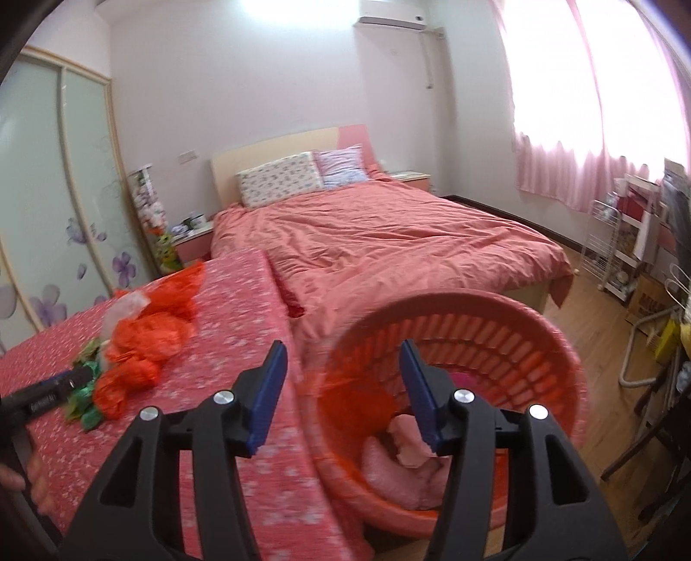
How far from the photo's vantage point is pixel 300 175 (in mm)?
2068

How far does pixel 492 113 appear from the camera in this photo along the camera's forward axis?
1.932 meters

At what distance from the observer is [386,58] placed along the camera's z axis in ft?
6.579

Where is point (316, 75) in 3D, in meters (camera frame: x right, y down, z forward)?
(-0.256, -1.933, 1.920)

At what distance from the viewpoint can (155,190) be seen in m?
1.868

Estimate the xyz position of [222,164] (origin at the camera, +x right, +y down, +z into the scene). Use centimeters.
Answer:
(-105.0, -101.9, 196.4)

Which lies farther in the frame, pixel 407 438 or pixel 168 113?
pixel 168 113

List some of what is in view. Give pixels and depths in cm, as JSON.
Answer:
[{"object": "table", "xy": [216, 345], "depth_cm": 27.8}, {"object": "round pink basket", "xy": [562, 345], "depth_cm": 19.9}, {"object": "orange bag", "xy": [363, 401], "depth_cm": 31.0}]

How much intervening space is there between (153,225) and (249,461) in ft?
7.907

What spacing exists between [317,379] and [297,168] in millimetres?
2135

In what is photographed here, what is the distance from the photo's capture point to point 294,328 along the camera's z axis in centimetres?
64.6

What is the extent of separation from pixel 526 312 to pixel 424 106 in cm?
299.6

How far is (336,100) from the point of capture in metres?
2.094

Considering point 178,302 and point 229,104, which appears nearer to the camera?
point 178,302

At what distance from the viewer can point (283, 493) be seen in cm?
13.3

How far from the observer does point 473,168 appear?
2489 millimetres

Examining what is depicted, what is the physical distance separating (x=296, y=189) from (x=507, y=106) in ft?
7.057

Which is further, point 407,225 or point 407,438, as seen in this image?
point 407,225
